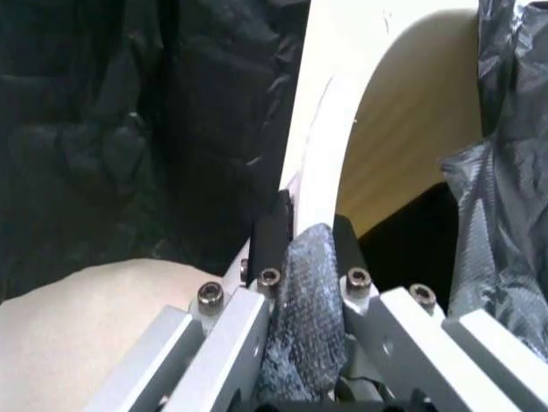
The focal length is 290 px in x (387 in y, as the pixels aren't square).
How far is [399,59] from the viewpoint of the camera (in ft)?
0.419

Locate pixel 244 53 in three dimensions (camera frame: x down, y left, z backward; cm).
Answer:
(-12.3, 3.2, -31.0)

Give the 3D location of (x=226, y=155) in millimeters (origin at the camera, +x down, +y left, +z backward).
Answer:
(-44, 56, -341)

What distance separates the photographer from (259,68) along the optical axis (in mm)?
321

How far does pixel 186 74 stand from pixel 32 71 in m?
0.128

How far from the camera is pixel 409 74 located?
0.463 ft

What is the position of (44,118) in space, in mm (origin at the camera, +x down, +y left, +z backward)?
(-53, 184, -227)

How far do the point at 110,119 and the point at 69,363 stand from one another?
0.234 metres

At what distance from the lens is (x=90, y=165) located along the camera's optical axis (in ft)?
0.929

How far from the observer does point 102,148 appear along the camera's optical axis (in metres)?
0.292

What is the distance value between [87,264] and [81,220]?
0.052 meters

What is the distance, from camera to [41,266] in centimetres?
26.8

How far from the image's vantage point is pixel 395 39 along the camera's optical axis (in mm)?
114

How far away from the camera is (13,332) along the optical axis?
30.5 cm

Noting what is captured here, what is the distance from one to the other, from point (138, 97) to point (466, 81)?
0.969 feet

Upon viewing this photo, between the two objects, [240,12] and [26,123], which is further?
[240,12]

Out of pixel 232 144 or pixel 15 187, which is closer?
pixel 15 187

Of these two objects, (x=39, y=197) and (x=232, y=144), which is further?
(x=232, y=144)

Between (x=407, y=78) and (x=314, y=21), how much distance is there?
1.047 feet

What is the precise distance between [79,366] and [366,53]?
0.423 m

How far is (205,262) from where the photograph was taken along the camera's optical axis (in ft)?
1.260
